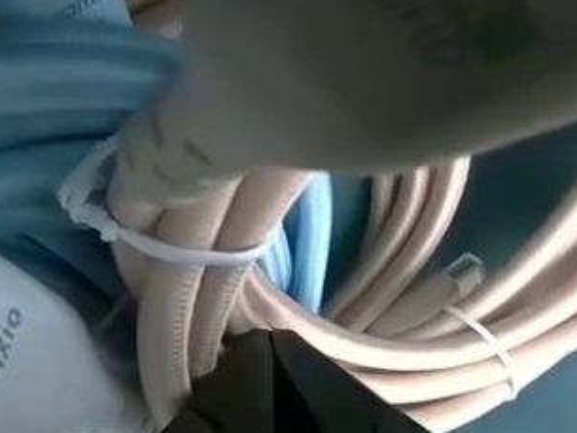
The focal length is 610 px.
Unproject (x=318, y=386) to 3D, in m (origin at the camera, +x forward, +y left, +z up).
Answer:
(0.081, -0.004, -0.022)

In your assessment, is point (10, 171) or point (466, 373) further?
point (466, 373)

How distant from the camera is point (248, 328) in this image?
10.9 centimetres

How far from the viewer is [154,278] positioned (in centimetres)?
9.5

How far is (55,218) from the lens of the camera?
0.341ft

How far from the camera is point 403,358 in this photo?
0.14 m

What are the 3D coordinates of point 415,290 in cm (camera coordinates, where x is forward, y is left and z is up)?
(15.3, -3.0, -1.8)

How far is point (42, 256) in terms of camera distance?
10.5 centimetres

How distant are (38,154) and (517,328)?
11.5cm

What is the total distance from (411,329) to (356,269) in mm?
19

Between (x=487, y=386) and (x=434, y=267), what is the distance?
3.2 centimetres

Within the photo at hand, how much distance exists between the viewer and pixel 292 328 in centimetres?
12.1

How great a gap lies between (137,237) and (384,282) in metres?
0.07

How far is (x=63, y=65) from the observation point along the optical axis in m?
0.09

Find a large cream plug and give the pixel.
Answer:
(447, 10)

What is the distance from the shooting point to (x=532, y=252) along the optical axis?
149mm

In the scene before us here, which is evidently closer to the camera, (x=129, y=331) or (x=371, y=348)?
(x=129, y=331)

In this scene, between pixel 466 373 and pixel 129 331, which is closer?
pixel 129 331
